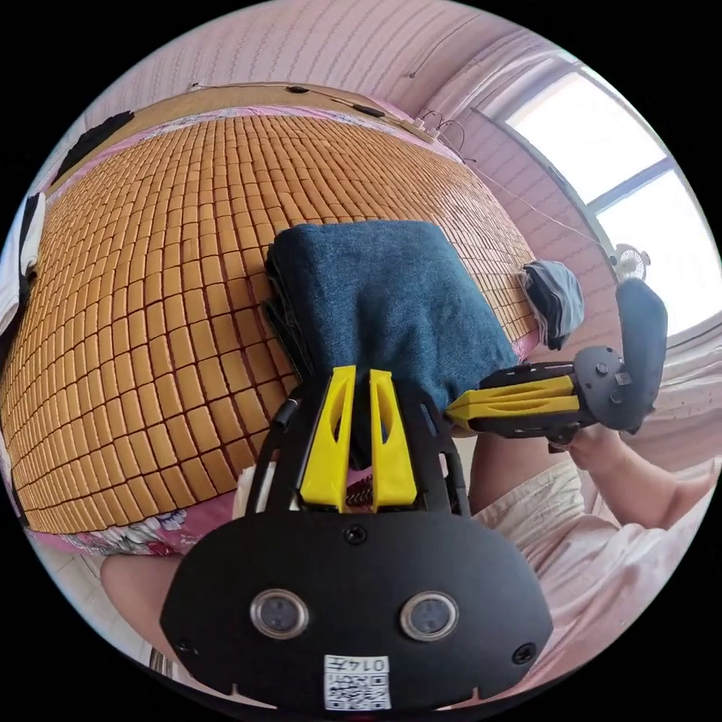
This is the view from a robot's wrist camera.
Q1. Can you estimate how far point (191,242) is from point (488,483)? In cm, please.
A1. The distance is about 58.1 centimetres.

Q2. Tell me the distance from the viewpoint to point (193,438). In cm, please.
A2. That's 15.9 centimetres.

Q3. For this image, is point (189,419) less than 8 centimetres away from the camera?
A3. Nope

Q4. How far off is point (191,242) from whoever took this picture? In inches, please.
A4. Estimated at 7.6 inches.

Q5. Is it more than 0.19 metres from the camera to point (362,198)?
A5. Yep

